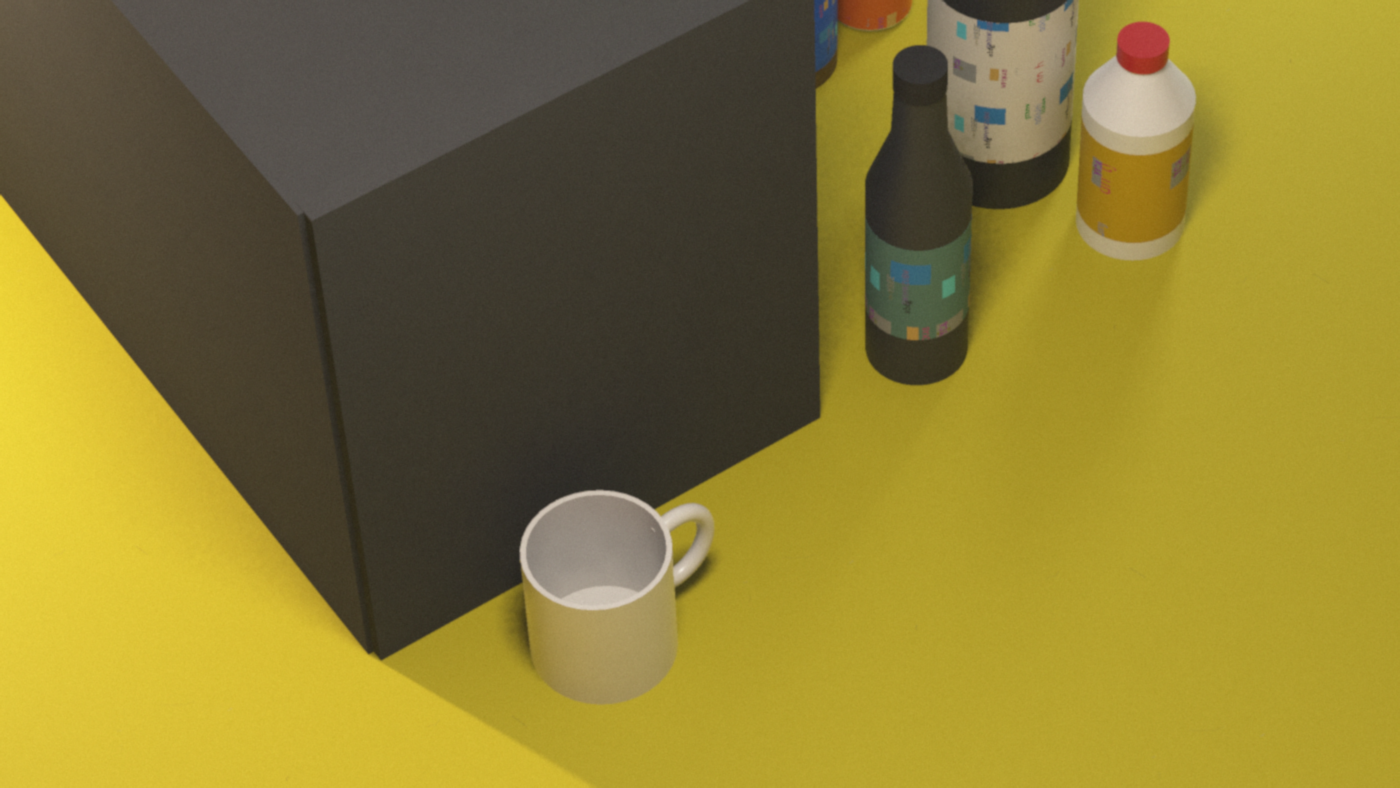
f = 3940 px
The mug at column 606, row 592 has a depth from the camera of 2.18 m.
In the real scene, the bottle at column 918, row 232 and the mug at column 606, row 592 are separated by 0.26 m, point to point.
The real-world distance between the spot at pixel column 290, row 203 and the spot at pixel column 99, row 597 is approximately 0.38 m.
The estimated distance from the spot at pixel column 354, row 782 to the spot at pixel column 1387, row 473 is 0.61 m.
The range from the camera to the bottle at column 918, row 232 is 2.18 m.
The spot at pixel column 290, row 203 and the spot at pixel column 238, row 445 differ in depth, and the closer of them is the spot at pixel column 290, row 203.
Relative to the camera, the spot at pixel column 213, row 425 sits at a depth of 2.22 m.
